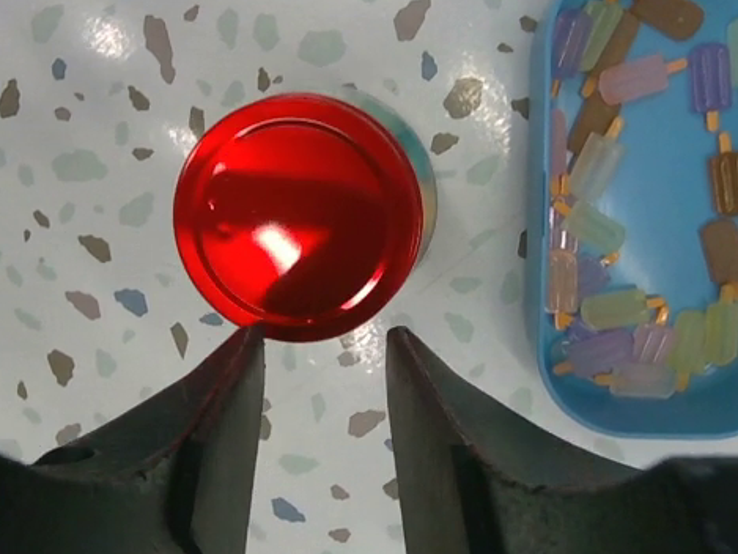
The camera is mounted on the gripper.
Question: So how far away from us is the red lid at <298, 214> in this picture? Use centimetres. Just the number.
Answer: 15.2

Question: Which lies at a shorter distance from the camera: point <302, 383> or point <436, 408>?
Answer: point <436, 408>

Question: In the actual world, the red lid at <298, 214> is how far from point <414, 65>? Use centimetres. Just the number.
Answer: 14.5

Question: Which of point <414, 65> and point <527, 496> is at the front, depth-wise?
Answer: point <527, 496>

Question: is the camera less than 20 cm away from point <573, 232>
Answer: nope

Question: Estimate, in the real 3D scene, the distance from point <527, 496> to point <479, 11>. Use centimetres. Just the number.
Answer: 25.4

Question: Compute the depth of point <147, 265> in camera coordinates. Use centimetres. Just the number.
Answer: 30.0

